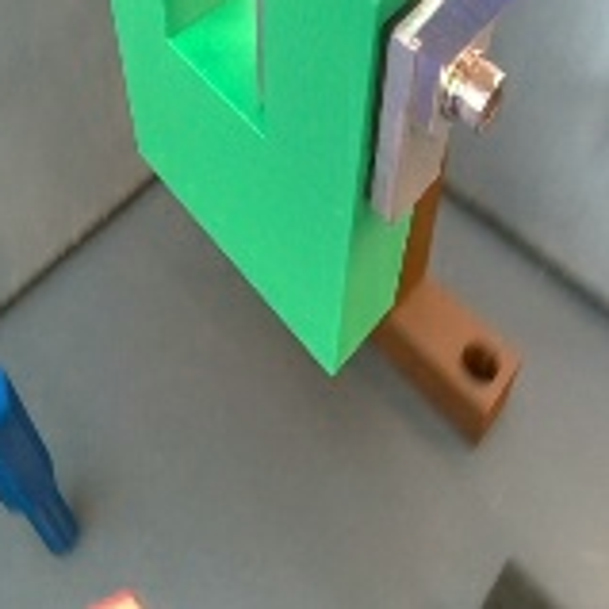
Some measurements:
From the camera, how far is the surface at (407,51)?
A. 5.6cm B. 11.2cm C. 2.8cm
B. 11.2cm
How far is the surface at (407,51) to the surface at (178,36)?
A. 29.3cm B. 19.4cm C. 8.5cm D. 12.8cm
C. 8.5cm
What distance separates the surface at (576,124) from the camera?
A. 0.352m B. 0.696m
A. 0.352m
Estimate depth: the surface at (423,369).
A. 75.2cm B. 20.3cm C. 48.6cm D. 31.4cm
D. 31.4cm
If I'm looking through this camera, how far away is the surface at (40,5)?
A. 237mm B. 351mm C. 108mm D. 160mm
B. 351mm
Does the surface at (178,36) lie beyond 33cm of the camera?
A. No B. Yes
A. No
